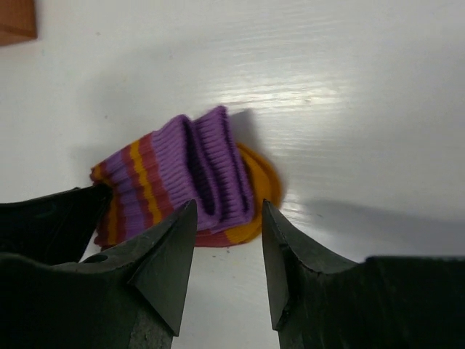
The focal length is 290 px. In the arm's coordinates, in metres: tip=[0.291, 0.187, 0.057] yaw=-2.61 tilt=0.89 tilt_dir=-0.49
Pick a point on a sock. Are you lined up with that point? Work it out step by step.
Sock: pixel (265, 182)
Going straight down, the gripper lands at: (260, 195)
Gap right in the picture ≈ 0.002 m
Gap up in the picture ≈ 0.008 m
Picture right, in the arm's axes = (cos(yaw), sin(yaw)) = (cos(-2.61), sin(-2.61)) = (-0.862, -0.507)
Picture up, in the arm's axes = (-sin(yaw), cos(yaw)) = (0.507, -0.862)
Move = gap right × picture right + gap up × picture up = 0.002 × (-0.862, -0.507) + 0.008 × (0.507, -0.862) = (0.002, -0.008) m
Target = tip + move = (0.291, 0.187) + (0.002, -0.008) = (0.293, 0.179) m
Distance to move = √(0.002² + (-0.008)²) = 0.008 m
Lined up (within 0.02 m)? 0.008 < 0.02, so yes
